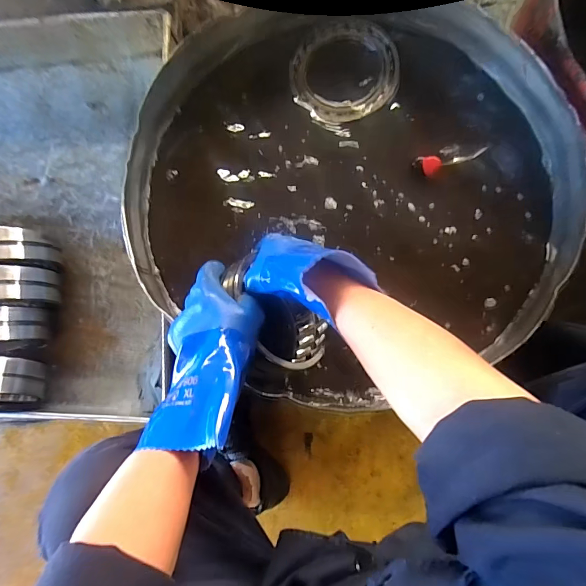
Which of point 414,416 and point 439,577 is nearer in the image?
point 439,577

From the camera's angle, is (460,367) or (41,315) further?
(41,315)

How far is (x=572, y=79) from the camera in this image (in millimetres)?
475

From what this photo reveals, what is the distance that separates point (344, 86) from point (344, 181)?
0.15 meters

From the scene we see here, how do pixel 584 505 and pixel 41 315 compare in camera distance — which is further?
pixel 41 315

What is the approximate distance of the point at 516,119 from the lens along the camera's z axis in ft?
1.75

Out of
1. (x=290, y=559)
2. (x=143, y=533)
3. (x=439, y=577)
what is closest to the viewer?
(x=439, y=577)

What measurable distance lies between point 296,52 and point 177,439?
55.3 centimetres

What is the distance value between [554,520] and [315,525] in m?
0.68

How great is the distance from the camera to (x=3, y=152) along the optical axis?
768mm

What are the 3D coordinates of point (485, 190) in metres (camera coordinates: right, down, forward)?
(0.267, -0.142, 0.524)

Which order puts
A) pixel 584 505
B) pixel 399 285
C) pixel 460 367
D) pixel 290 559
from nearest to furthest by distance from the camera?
pixel 584 505, pixel 460 367, pixel 290 559, pixel 399 285

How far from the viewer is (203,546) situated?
368 mm

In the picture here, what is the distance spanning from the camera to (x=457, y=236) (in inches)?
20.20

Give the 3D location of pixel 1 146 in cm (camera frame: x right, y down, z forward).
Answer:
(-59.3, -29.8, 77.0)

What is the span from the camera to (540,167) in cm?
52.5

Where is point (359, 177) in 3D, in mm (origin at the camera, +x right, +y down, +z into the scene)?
(94, -164, 536)

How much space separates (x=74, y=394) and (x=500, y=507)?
721 mm

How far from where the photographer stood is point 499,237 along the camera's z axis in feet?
1.67

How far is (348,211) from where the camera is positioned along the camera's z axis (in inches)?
20.88

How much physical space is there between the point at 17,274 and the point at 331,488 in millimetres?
699

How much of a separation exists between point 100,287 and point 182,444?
20.36 inches

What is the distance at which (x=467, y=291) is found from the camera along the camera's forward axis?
1.646 feet
